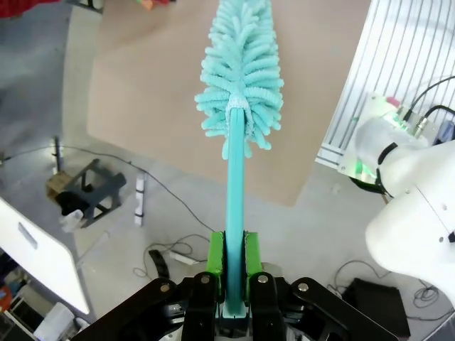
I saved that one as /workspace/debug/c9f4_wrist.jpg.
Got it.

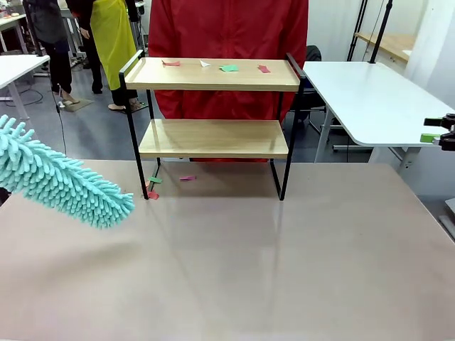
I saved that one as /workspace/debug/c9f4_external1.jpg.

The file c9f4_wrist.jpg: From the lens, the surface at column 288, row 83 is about 1.6 ft away.
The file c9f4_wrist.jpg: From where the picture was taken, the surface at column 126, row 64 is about 1.8 ft away.
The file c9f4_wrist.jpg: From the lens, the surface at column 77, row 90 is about 5.3 ft away.
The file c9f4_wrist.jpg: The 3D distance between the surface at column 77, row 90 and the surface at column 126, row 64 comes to 4.7 ft.
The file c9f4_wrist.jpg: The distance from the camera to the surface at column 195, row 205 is 5.8 ft.
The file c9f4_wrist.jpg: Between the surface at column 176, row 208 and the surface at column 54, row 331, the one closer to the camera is the surface at column 176, row 208.
